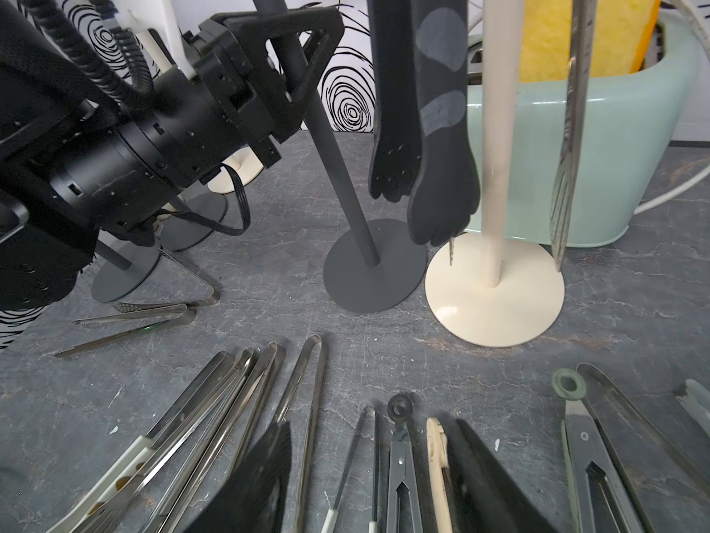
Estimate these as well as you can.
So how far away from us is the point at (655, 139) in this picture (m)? The point at (655, 139) sits about 0.210m away.
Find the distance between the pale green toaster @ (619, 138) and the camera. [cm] Approximately 21.2cm.
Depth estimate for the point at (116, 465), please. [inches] That's 12.7in.
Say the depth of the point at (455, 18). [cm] It's roughly 10.2cm from the lens.
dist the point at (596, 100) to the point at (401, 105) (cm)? It's about 16.2cm.
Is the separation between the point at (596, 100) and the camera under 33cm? yes
